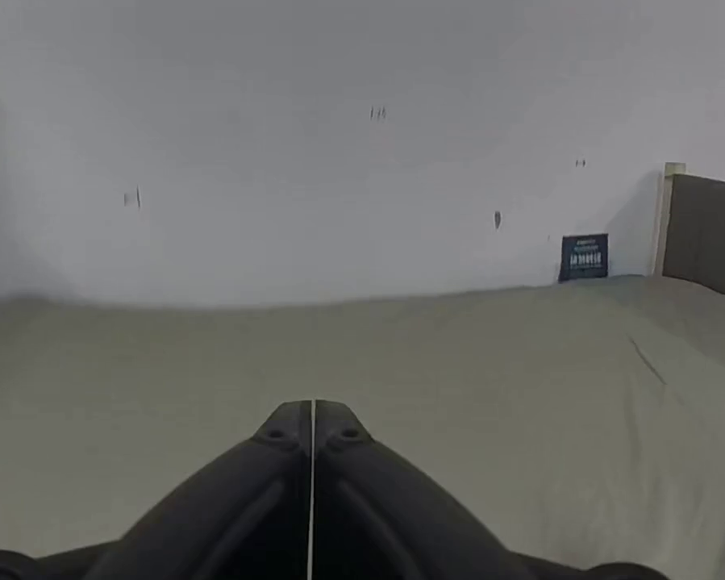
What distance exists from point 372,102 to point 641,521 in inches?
39.96

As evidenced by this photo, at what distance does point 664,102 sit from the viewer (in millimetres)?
1184

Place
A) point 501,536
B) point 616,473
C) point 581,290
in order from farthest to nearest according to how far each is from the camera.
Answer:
point 581,290
point 616,473
point 501,536

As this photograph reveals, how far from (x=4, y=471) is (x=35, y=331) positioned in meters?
0.481

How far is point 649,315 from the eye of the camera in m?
0.956

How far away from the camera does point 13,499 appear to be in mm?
420

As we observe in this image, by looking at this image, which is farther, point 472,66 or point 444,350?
point 472,66

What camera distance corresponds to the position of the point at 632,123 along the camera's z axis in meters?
1.189

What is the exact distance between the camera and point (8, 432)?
52.7 centimetres

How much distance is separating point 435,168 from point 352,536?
3.725 feet

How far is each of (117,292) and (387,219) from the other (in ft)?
2.469

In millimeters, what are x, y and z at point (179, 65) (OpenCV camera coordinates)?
(-446, -541, 962)

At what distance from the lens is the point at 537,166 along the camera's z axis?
1.184 metres

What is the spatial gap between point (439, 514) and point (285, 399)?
2.184 feet

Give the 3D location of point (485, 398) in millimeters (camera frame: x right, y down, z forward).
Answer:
(195, 175, 710)

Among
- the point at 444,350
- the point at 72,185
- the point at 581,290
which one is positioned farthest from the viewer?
the point at 581,290

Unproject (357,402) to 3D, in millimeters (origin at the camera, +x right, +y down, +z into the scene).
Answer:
(-6, 177, 707)

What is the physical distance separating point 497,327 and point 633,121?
0.821 m

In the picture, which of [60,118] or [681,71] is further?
[681,71]

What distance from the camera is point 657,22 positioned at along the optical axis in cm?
109.7

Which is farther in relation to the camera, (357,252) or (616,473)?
(357,252)

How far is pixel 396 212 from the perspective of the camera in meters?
1.163

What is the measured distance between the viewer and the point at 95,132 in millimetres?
980
